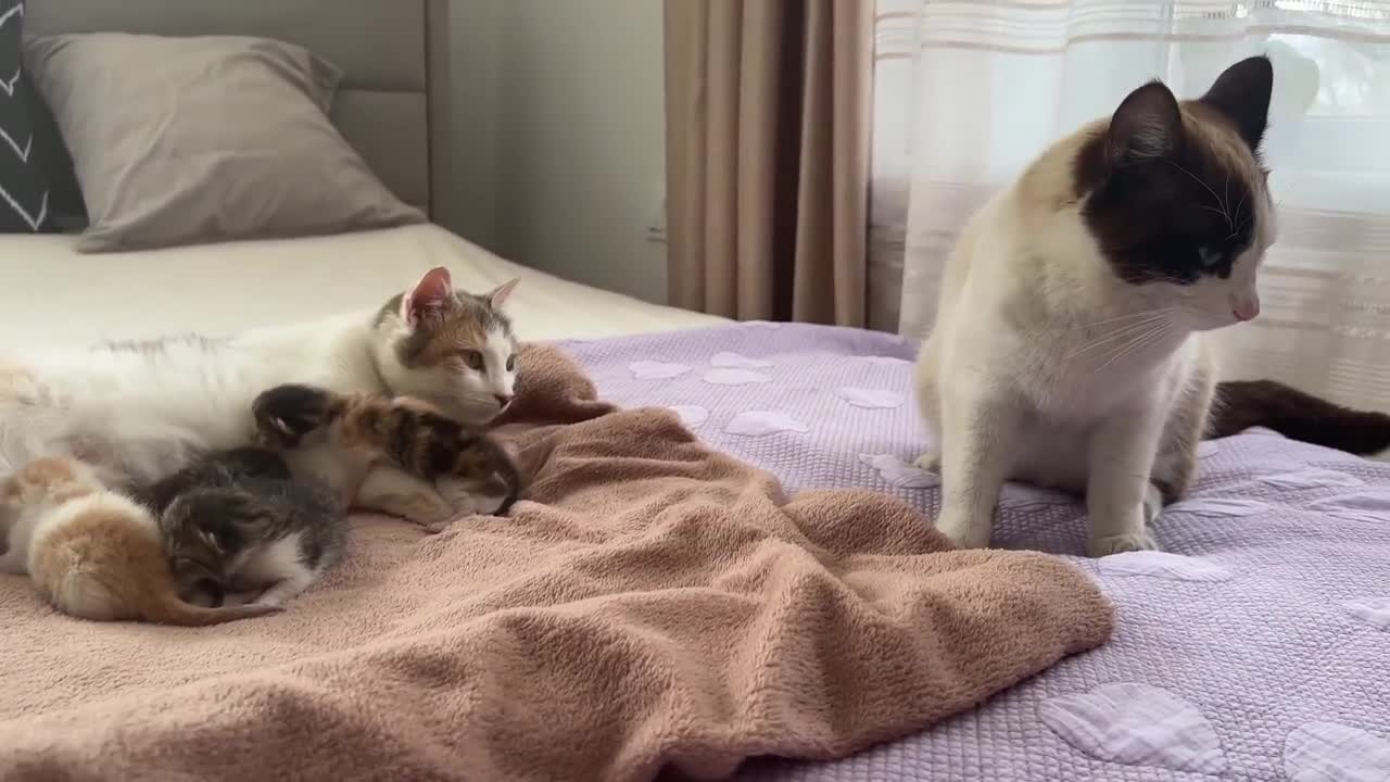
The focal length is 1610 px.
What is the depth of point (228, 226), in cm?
203.8
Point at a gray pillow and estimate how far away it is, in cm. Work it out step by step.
Location: (206, 141)
Endpoints: (34, 79), (422, 216)
Size in the image = √((422 - 34)² + (216 - 79)²) = 411 px
Physical size ≈ 52.0 cm
Distance from the camera = focal length × physical size / size in the image = 1610 × 52.0 / 411 = 203.7 cm
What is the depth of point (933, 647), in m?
0.891
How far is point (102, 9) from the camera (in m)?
2.174
